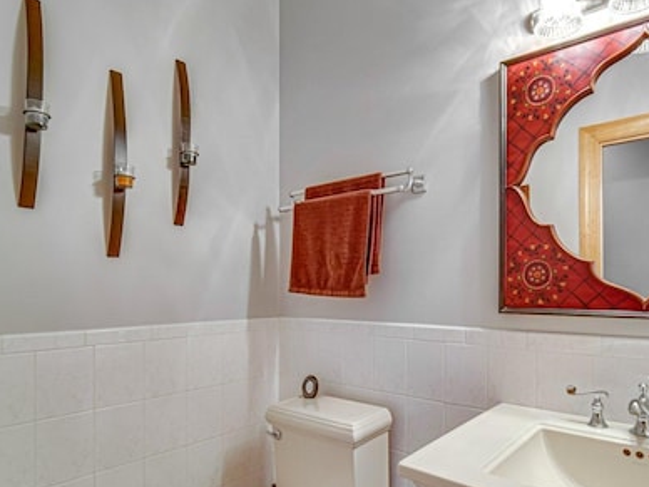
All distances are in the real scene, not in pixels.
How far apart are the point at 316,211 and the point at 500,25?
0.85 metres

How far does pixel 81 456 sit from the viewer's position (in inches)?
53.7

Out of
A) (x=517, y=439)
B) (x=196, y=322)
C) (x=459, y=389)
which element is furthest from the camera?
(x=196, y=322)

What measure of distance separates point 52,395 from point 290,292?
2.65 ft

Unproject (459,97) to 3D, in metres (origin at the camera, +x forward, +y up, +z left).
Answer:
(1.39, 0.46, -0.45)

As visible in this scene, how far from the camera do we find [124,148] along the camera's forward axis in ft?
4.92

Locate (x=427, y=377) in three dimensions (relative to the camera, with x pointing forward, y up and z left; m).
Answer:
(1.36, -0.45, -0.35)

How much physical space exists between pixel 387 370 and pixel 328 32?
1.36m

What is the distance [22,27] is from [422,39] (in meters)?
1.17

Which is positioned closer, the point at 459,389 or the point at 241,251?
the point at 459,389

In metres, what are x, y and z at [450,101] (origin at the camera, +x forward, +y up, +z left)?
(1.41, 0.46, -0.42)

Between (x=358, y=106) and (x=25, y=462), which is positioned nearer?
(x=25, y=462)

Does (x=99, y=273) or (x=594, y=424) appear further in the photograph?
(x=99, y=273)

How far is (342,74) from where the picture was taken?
1771mm

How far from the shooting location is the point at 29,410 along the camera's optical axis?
1.30 metres

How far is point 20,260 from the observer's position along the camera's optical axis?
133cm

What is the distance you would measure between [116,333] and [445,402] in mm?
1085

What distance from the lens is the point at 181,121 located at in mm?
1695

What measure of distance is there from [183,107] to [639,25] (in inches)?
56.5

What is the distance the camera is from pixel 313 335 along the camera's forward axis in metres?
1.76

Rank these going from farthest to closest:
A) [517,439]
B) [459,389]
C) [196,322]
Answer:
[196,322]
[459,389]
[517,439]

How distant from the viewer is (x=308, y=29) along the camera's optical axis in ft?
6.37

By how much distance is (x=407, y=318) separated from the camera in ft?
4.78
